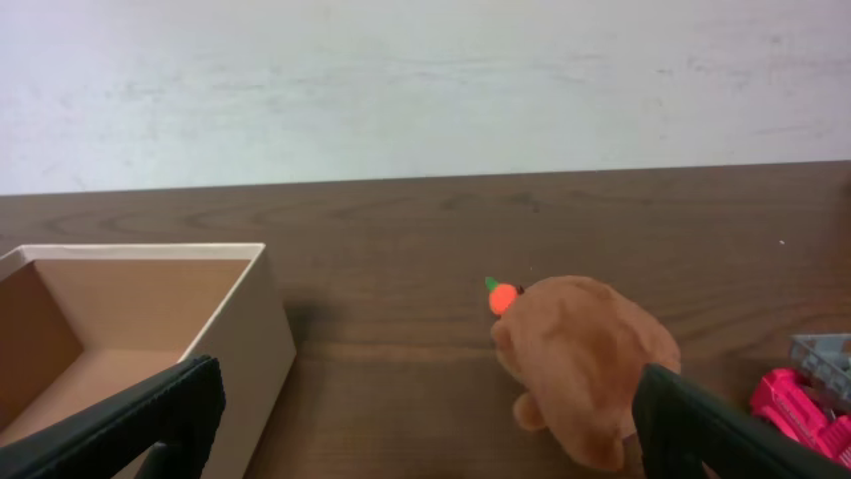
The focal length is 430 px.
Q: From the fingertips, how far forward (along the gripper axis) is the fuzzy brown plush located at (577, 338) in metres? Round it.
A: About 0.12 m.
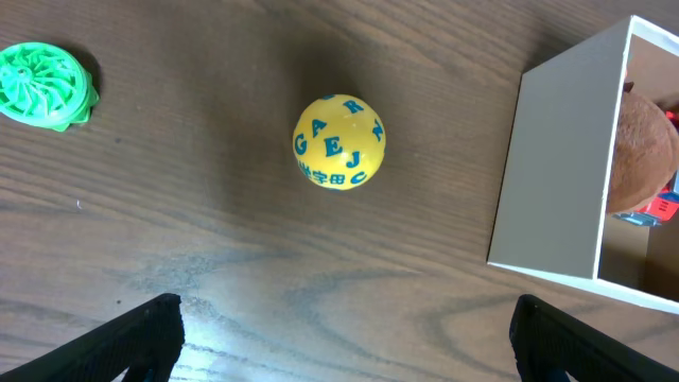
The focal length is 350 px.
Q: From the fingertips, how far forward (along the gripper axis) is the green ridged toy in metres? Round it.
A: About 0.14 m.
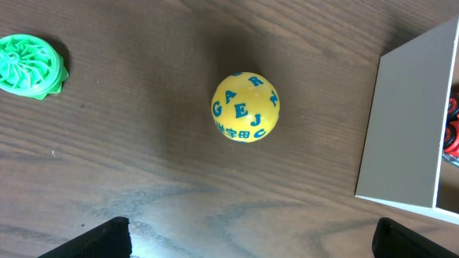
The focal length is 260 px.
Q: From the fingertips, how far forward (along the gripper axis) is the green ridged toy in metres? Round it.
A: About 0.14 m.
